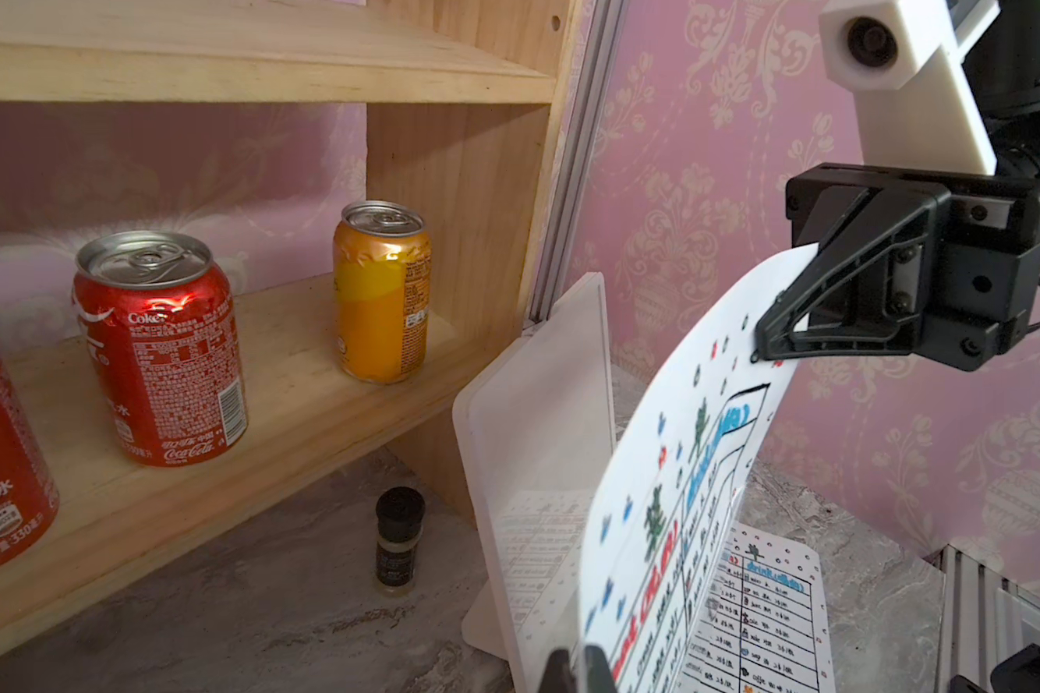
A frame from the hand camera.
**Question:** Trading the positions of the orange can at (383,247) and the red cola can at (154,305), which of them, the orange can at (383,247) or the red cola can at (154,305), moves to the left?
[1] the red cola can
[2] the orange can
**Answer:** 2

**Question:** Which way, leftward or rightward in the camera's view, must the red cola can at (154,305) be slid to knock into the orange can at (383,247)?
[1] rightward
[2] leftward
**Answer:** 1

